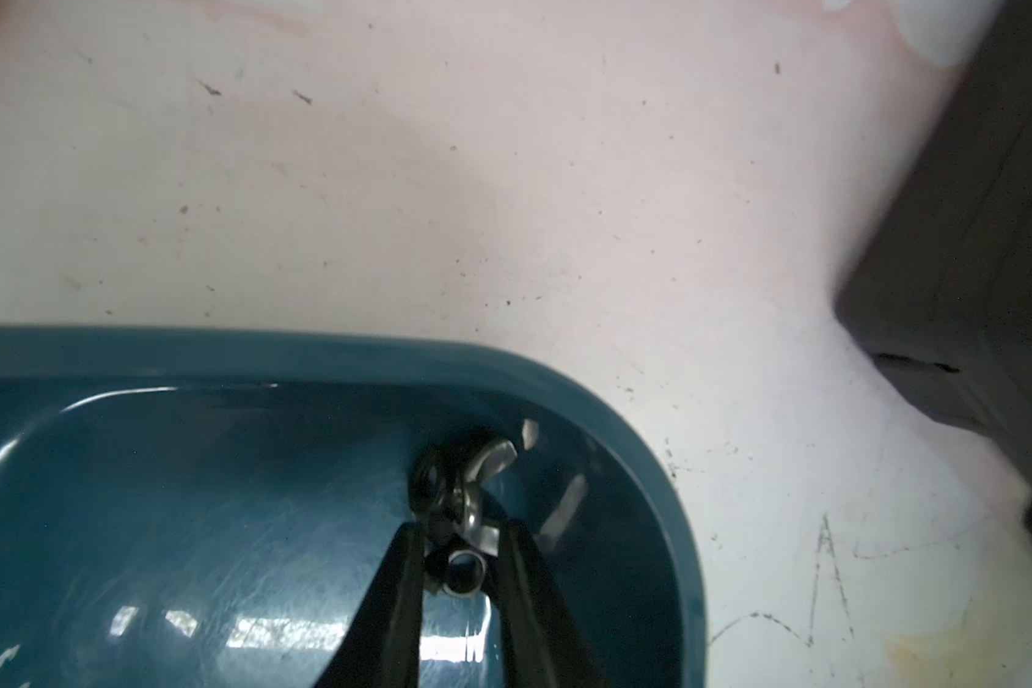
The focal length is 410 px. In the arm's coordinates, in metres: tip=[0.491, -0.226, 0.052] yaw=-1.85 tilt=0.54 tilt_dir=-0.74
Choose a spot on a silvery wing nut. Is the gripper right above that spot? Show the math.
Silvery wing nut: at (464, 573)
Where the gripper would land: (446, 512)
Gap right in the picture ≈ 0.006 m
Gap up in the picture ≈ -0.019 m
Picture right, in the arm's axes = (cos(yaw), sin(yaw)) = (cos(-1.85), sin(-1.85)) = (-0.276, -0.961)
Picture up, in the arm's axes = (-sin(yaw), cos(yaw)) = (0.961, -0.276)
Move = gap right × picture right + gap up × picture up = 0.006 × (-0.276, -0.961) + (-0.019) × (0.961, -0.276) = (-0.020, -0.001) m
Target = tip + move = (0.491, -0.226) + (-0.020, -0.001) = (0.471, -0.227) m
Distance to move = √((-0.020)² + (-0.001)²) = 0.02002 m
Lined up (within 0.02 m)? 0.02002 ≥ 0.02, so no
